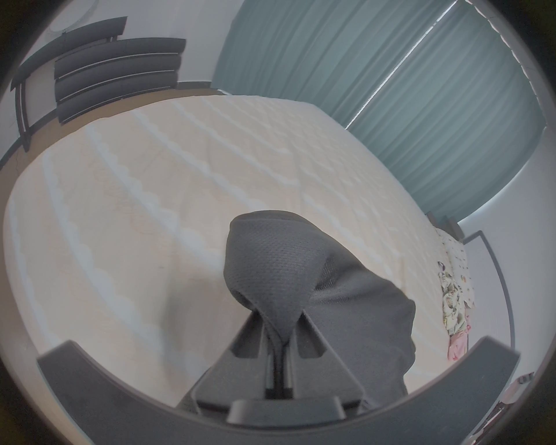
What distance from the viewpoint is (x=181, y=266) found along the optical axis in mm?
102

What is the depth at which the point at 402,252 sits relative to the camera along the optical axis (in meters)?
0.317

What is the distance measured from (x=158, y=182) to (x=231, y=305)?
0.136 metres

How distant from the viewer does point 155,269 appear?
0.297 ft

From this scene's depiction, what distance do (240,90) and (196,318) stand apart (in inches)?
83.52

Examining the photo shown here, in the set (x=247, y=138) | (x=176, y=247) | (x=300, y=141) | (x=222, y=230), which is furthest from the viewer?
(x=300, y=141)

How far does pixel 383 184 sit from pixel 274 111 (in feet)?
1.753

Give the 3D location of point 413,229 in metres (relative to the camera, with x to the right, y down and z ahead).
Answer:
(0.554, 0.027, 0.485)

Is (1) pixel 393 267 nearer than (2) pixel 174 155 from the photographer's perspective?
No

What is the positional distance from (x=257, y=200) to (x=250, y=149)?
0.107 meters

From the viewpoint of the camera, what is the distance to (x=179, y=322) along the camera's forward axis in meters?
0.081

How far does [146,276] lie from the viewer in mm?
85

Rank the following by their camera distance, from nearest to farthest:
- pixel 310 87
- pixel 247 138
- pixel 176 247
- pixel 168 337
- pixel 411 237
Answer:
pixel 168 337, pixel 176 247, pixel 247 138, pixel 411 237, pixel 310 87

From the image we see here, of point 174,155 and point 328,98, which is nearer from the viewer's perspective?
point 174,155

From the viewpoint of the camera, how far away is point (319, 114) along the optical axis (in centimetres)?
75.9

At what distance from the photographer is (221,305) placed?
0.102m

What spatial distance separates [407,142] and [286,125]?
1404mm

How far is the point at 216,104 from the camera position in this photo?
26.8cm

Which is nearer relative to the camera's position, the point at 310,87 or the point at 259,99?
the point at 259,99

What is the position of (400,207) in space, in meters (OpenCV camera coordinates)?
(0.516, -0.067, 0.525)

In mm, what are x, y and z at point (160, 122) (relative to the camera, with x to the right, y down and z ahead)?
(-176, -151, 163)

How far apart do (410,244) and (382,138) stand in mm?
1235

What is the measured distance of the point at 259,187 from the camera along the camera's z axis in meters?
0.190
